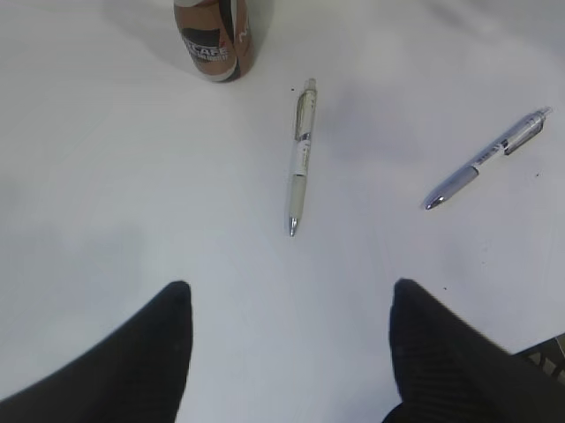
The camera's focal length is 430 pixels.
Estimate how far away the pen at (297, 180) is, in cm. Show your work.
Actual size ≈ 15.0 cm
Edge pixels: (291, 236), (309, 79)
Size in the image = √((309 − 291)² + (236 − 79)²) = 158 px
Distance = focal length × actual size / size in the image = 430 × 15.0 / 158 = 40.8 cm
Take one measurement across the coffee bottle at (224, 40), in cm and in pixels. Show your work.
Actual size ≈ 5.9 cm
Edge pixels: (184, 40), (252, 40)
Size in the image = 252 − 184 = 68 px
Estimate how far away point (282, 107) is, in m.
0.405
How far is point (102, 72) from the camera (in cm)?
41.5
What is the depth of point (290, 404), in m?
0.355
